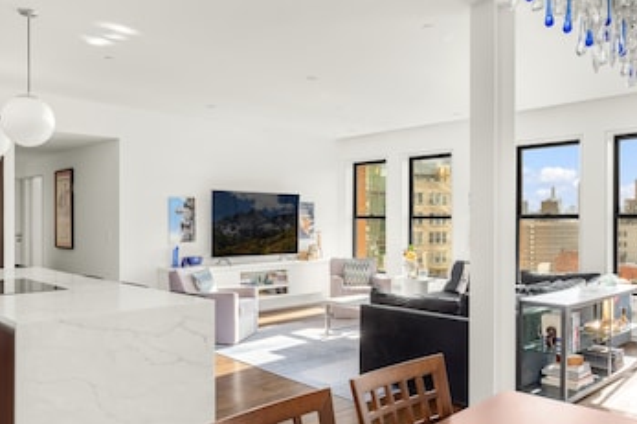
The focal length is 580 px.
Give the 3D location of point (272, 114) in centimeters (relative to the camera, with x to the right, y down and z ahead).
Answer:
(-60, -123, 739)

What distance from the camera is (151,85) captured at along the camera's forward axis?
5.78m

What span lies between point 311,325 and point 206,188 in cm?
230

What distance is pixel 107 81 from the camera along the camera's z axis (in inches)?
221

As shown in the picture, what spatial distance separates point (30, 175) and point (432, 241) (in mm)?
6135

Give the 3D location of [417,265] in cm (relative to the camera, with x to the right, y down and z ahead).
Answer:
(130, 71, 777)

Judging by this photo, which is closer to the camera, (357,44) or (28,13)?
(28,13)

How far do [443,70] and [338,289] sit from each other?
149 inches

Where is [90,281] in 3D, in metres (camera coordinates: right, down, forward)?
(-1.49, 0.46, 3.71)

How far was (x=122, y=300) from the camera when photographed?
115 inches

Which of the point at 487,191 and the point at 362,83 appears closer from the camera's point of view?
the point at 487,191

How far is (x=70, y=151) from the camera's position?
7.82 m

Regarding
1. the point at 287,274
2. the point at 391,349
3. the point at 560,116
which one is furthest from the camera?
the point at 287,274

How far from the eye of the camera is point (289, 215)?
856cm

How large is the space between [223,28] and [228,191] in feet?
12.7

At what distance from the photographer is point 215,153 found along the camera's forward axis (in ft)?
25.7

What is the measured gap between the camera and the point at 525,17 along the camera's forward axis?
397 cm

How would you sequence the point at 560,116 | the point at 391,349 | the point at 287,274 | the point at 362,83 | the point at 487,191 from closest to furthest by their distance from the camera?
the point at 487,191
the point at 391,349
the point at 362,83
the point at 560,116
the point at 287,274

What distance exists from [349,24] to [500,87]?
113cm

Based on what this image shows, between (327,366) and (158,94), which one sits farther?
(158,94)

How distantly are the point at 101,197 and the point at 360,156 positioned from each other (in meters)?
3.99

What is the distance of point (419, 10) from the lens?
12.6ft

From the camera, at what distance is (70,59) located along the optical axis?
4.84m
